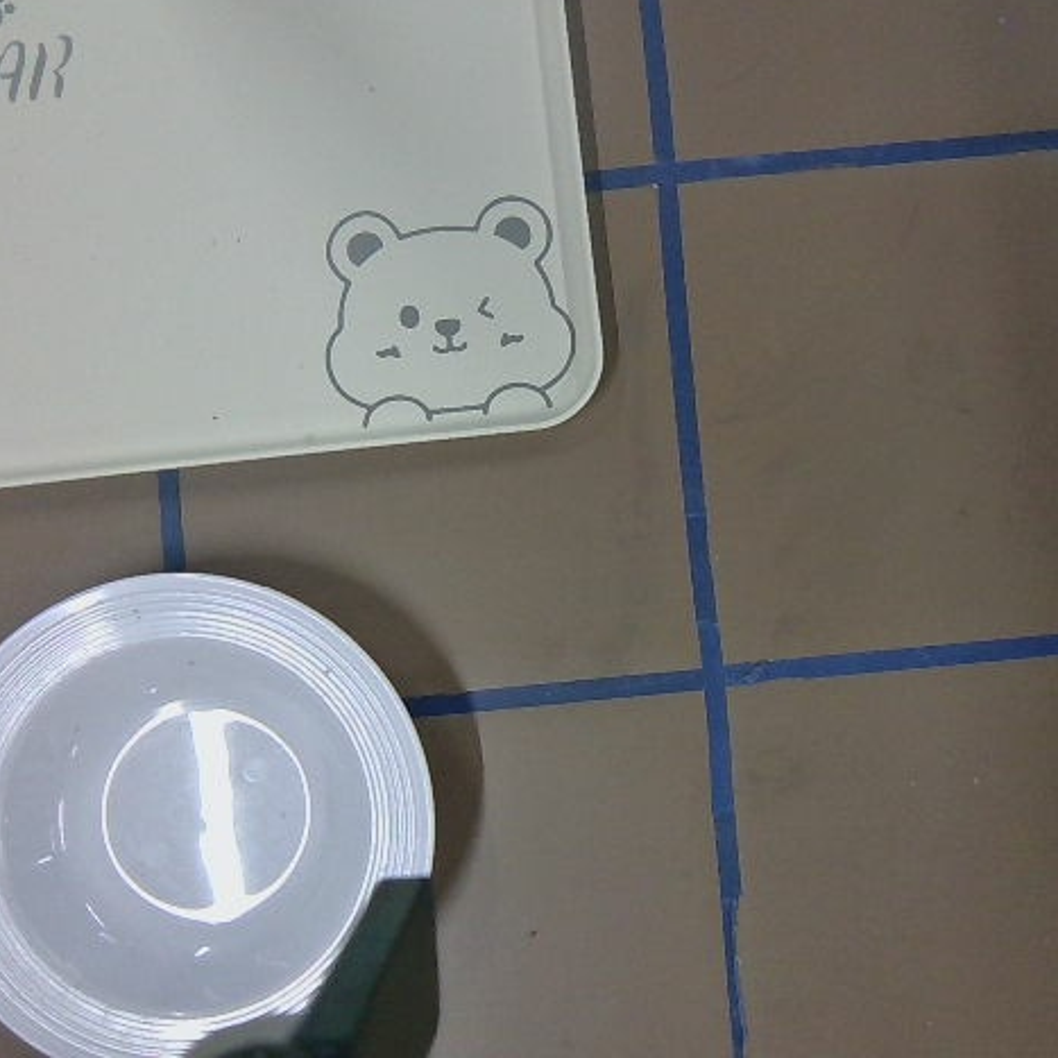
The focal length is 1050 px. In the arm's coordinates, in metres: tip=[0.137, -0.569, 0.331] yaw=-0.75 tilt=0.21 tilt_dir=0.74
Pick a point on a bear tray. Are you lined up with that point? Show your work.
Bear tray: at (214, 218)
Where the gripper would land: (690, 705)
Gap right in the picture: about -0.218 m
Gap up in the picture: about 0.231 m
Picture right, in the arm's axes = (cos(yaw), sin(yaw)) = (cos(-0.75), sin(-0.75)) = (0.732, -0.682)
Picture up, in the arm's axes = (-sin(yaw), cos(yaw)) = (0.682, 0.732)
Move = gap right * picture right + gap up * picture up = -0.218 * (0.732, -0.682) + 0.231 * (0.682, 0.732) = (-0.002, 0.318) m
Target = tip + move = (0.137, -0.569) + (-0.002, 0.318) = (0.135, -0.251) m
Distance to move = sqrt((-0.002)^2 + 0.318^2) = 0.318 m
Lined up (within 0.02 m)? 0.318 >= 0.02, so no
